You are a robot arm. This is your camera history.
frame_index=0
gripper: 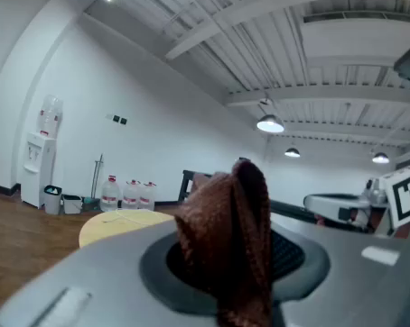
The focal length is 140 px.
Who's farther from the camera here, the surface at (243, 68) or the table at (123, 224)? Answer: The surface at (243, 68).
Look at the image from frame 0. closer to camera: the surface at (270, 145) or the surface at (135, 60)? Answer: The surface at (135, 60).
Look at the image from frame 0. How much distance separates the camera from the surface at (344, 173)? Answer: 9.7 ft.
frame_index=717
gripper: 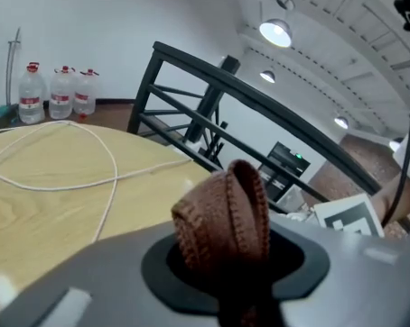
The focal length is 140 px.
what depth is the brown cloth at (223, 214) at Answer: 0.2 ft.
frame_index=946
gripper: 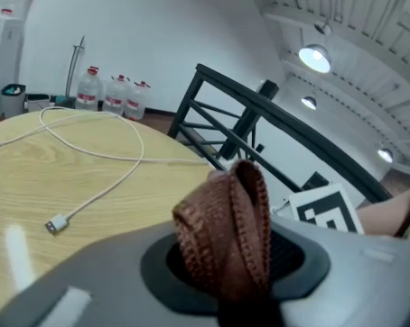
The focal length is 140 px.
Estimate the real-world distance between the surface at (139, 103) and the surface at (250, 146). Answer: 5.2 ft.
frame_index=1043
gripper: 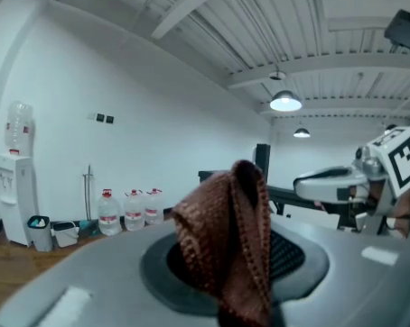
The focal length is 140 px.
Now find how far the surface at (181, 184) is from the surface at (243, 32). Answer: 8.1 ft.
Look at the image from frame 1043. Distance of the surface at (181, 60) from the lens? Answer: 5.7 ft.
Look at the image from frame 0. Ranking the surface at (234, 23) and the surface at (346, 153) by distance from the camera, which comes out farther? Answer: The surface at (346, 153).
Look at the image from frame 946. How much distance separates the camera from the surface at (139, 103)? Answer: 5.1 ft.
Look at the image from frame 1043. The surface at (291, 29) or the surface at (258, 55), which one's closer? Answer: The surface at (291, 29).
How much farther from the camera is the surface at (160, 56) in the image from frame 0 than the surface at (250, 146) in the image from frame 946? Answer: 4.0 ft.
